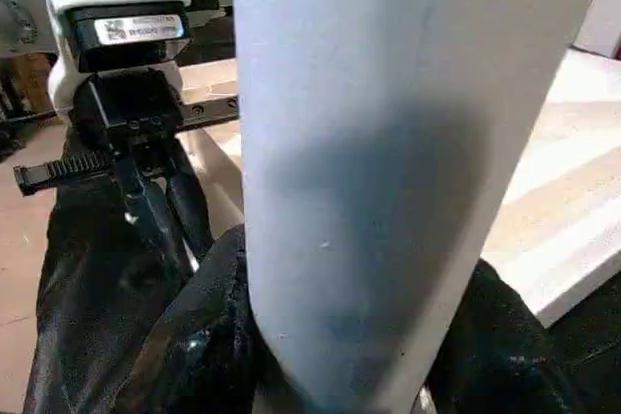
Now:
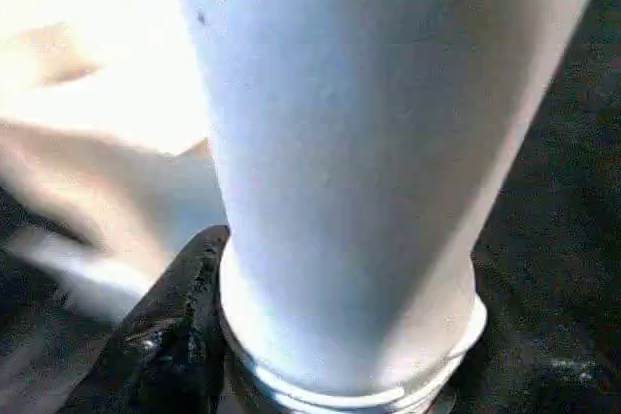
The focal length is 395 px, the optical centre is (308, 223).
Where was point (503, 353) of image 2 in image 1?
on the gripper
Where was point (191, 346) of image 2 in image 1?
on the gripper
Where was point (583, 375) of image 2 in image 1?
on the gripper
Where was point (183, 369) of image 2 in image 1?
on the gripper
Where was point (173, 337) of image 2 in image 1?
on the gripper
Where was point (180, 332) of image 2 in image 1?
on the gripper
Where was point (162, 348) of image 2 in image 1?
on the gripper
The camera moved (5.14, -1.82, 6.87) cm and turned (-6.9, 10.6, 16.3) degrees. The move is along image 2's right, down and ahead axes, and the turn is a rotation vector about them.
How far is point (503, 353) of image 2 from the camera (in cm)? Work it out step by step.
In image 1: it moves with the camera, so can't triangulate
Depth ≈ 6.7 cm
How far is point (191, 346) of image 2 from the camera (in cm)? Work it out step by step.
In image 1: it moves with the camera, so can't triangulate
Depth ≈ 6.7 cm
